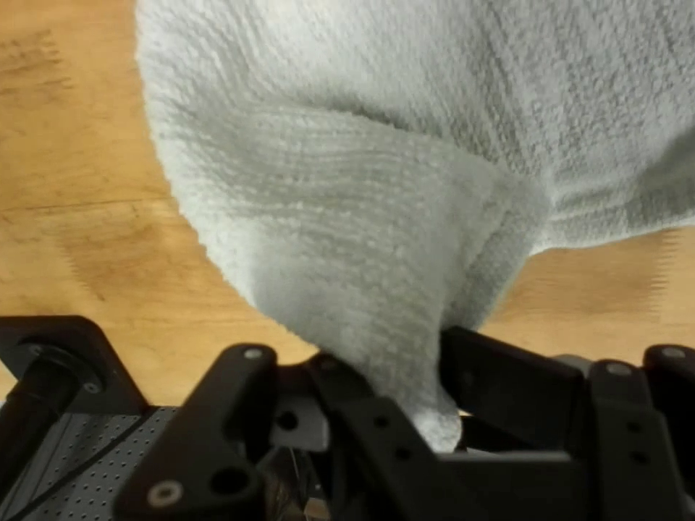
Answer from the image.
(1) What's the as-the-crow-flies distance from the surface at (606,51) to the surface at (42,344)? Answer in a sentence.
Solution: The straight-line distance between the surface at (606,51) and the surface at (42,344) is 0.289 m.
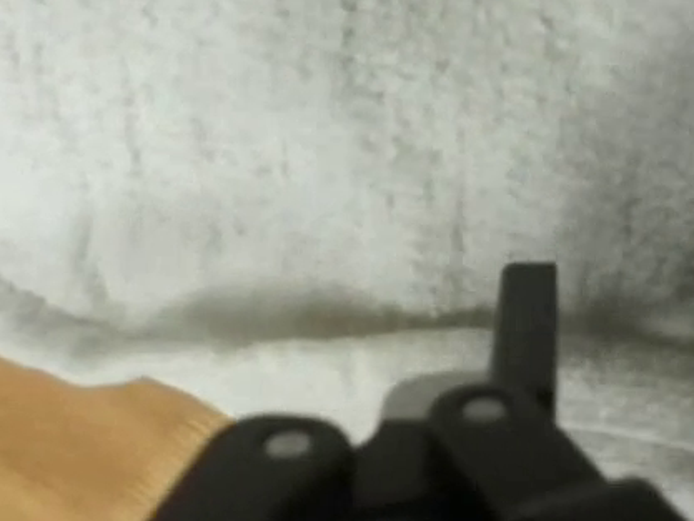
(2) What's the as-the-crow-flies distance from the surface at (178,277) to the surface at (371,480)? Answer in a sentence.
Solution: The straight-line distance between the surface at (178,277) and the surface at (371,480) is 0.100 m.
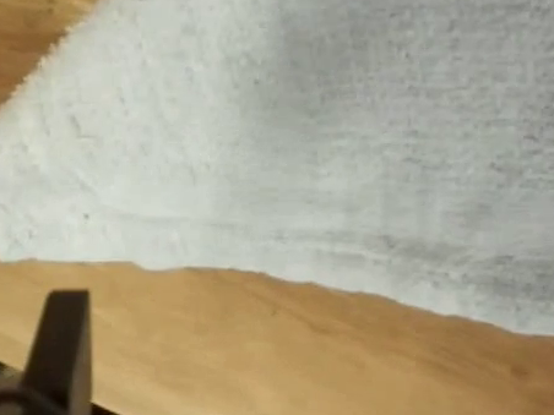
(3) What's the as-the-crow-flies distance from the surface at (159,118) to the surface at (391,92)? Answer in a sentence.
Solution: The straight-line distance between the surface at (159,118) and the surface at (391,92) is 0.056 m.
